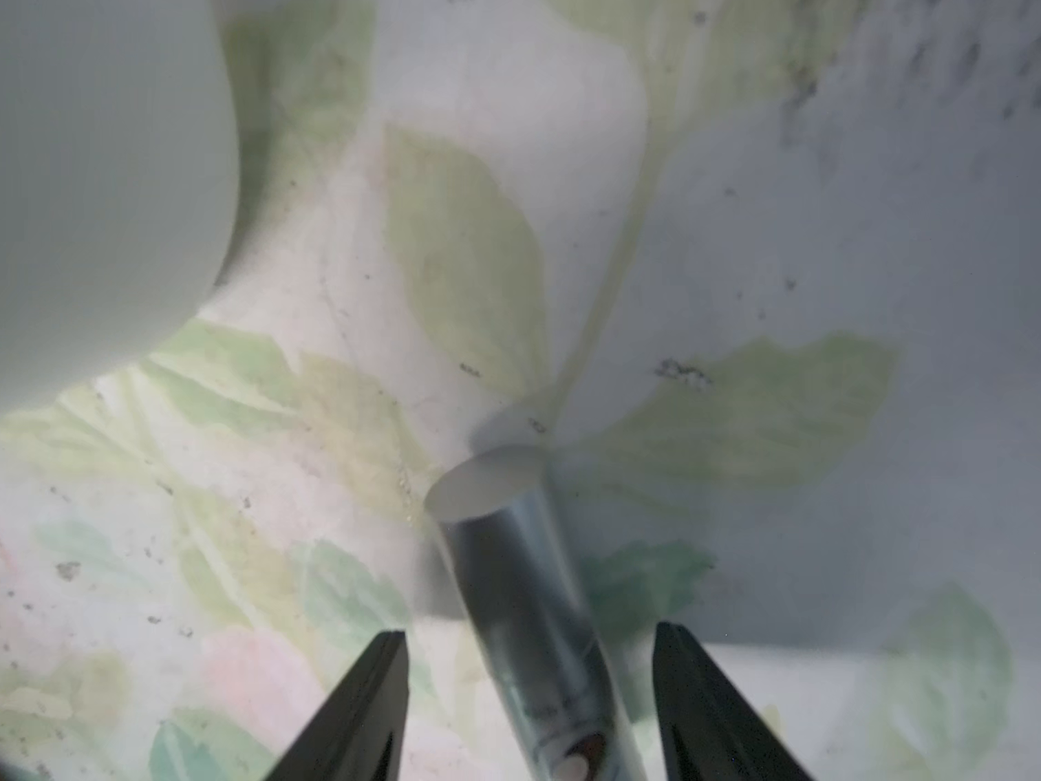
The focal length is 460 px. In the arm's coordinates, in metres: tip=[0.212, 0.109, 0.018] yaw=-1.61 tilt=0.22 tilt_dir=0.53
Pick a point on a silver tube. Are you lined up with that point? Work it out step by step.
Silver tube: pixel (574, 751)
Going straight down, the gripper lands at: (520, 646)
Gap right in the picture: about 0.011 m
Gap up in the picture: about -0.007 m
Picture right, in the arm's axes = (cos(yaw), sin(yaw)) = (cos(-1.61), sin(-1.61)) = (-0.039, -0.999)
Picture up, in the arm's axes = (-sin(yaw), cos(yaw)) = (0.999, -0.039)
Move = gap right * picture right + gap up * picture up = 0.011 * (-0.039, -0.999) + (-0.007) * (0.999, -0.039) = (-0.007, -0.011) m
Target = tip + move = (0.212, 0.109) + (-0.007, -0.011) = (0.205, 0.098) m
Distance to move = sqrt((-0.007)^2 + (-0.011)^2) = 0.013 m
Lined up (within 0.02 m)? 0.013 < 0.02, so yes
